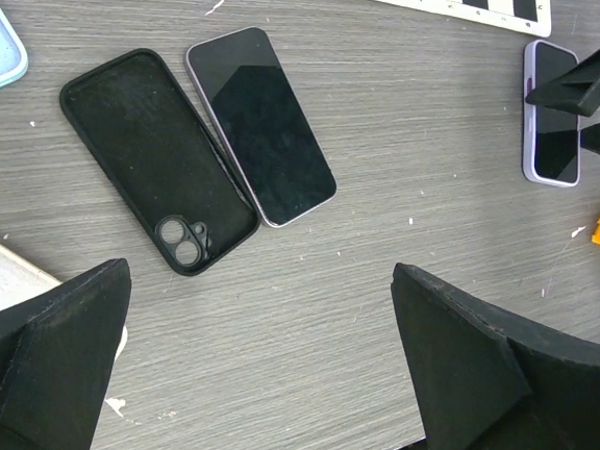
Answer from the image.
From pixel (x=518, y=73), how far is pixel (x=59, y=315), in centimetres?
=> 51.4 centimetres
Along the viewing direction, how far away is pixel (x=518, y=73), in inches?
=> 19.1 inches
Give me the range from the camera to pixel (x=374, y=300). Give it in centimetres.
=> 38.6 centimetres
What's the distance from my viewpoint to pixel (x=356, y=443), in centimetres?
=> 37.2 centimetres
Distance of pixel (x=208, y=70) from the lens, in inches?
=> 12.7 inches
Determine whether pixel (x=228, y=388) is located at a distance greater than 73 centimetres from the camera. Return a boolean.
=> false
